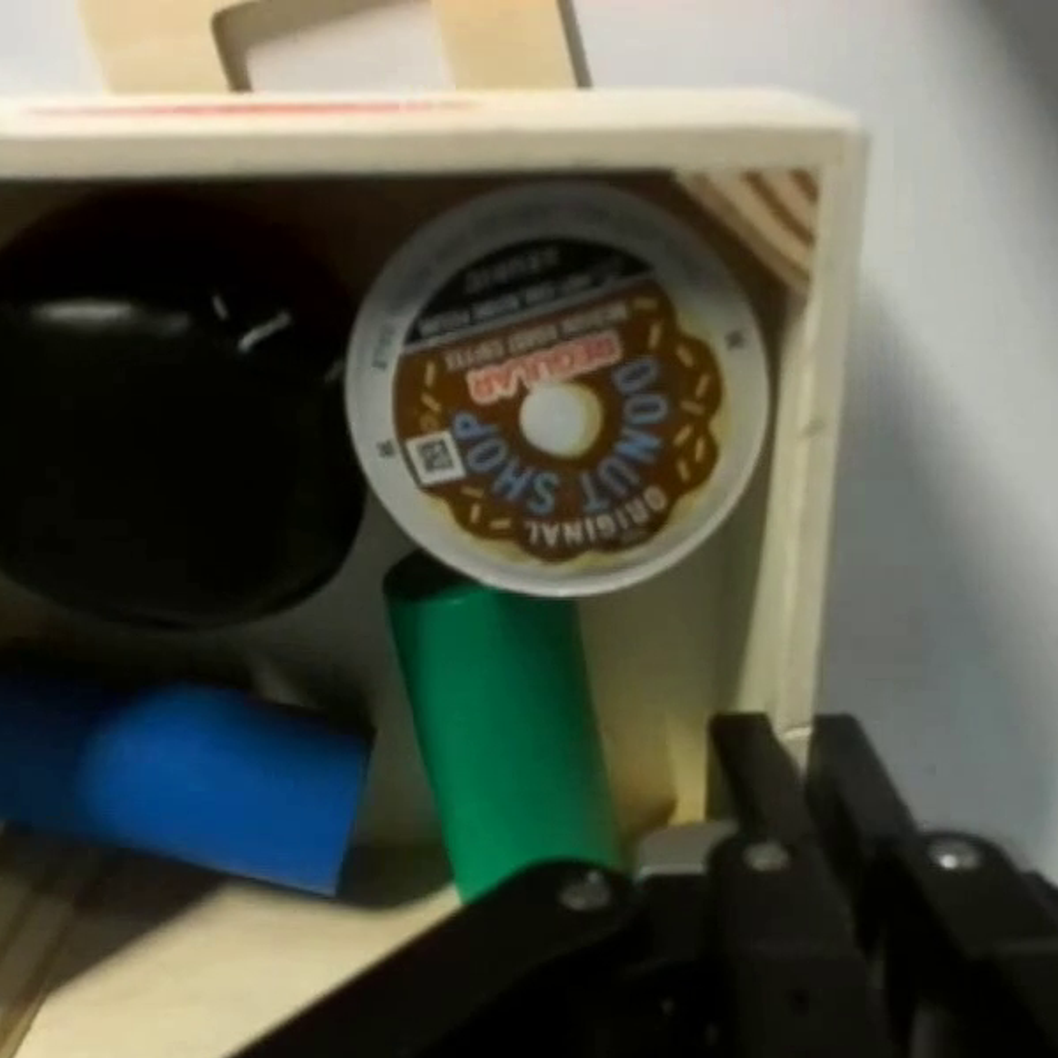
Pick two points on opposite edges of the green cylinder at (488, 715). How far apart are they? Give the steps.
Physical span ≈ 2.7 cm
Endpoints: (417, 732), (588, 693)
Span in pixels = √((588 - 417)² + (732 - 693)²) = 175 px
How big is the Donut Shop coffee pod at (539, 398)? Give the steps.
Physical span ≈ 4.9 cm
Endpoints: (370, 483), (744, 296)
Span in pixels = √((744 - 370)² + (483 - 296)²) = 418 px
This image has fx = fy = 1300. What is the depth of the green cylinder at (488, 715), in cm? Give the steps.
Distance from the camera = focal length · physical span / span in pixels = 1300 · 2.7 / 175 = 20.1 cm
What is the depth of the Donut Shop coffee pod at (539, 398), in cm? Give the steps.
Distance from the camera = focal length · physical span / span in pixels = 1300 · 4.9 / 418 = 15.2 cm
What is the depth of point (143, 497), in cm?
16.7
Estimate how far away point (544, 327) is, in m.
0.15
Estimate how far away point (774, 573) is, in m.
0.16
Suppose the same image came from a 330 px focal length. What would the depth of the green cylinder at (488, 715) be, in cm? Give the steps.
Distance from the camera = focal length · physical span / span in pixels = 330 · 2.7 / 175 = 5.1 cm
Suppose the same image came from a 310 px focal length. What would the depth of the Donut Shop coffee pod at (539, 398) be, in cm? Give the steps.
Distance from the camera = focal length · physical span / span in pixels = 310 · 4.9 / 418 = 3.6 cm
